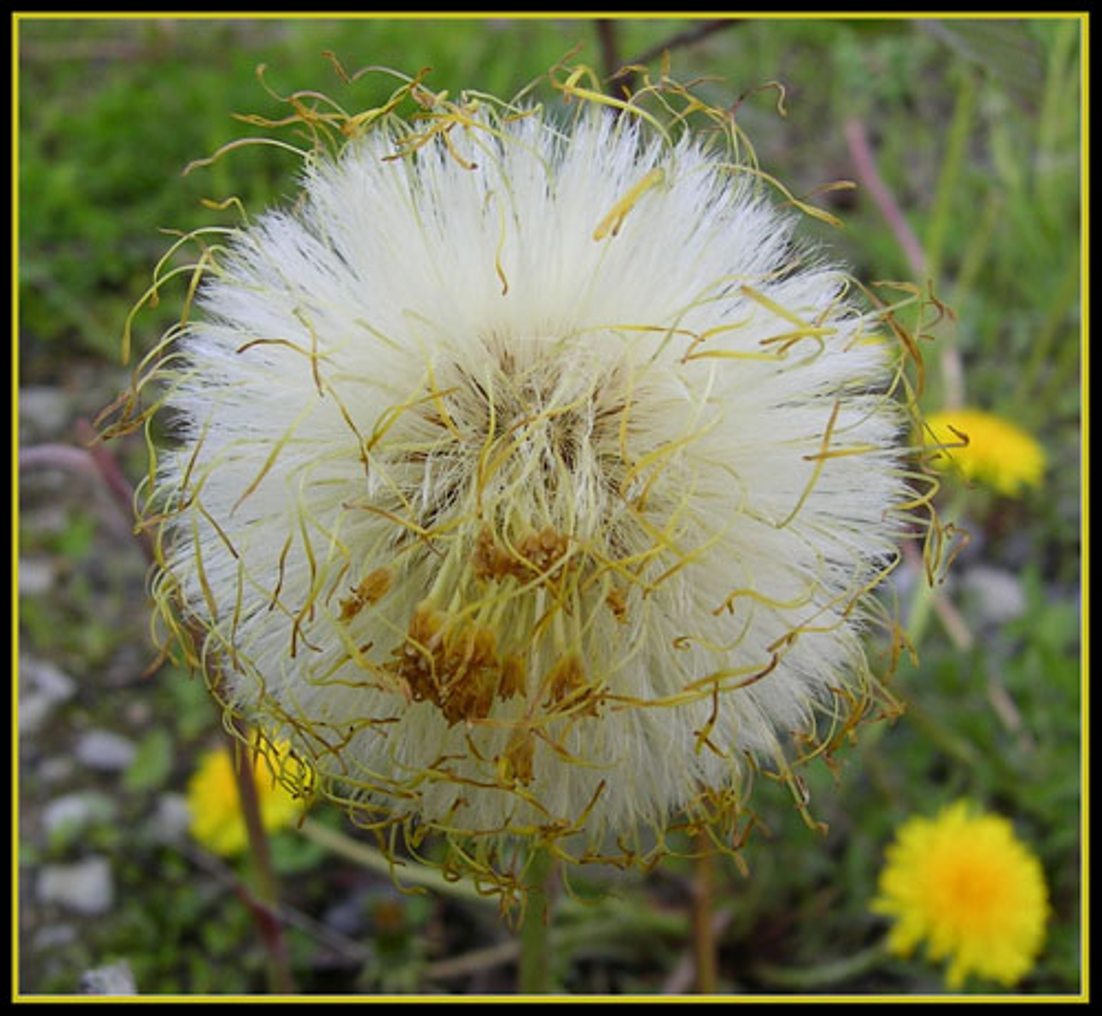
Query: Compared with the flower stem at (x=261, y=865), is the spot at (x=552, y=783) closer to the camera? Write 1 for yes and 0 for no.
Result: 1
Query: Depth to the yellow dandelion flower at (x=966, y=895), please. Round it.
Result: 33 cm
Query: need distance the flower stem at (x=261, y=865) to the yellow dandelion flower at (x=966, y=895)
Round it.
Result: 13 cm
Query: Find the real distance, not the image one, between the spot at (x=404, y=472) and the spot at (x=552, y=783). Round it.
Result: 5 cm
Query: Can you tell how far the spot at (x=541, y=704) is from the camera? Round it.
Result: 24 cm
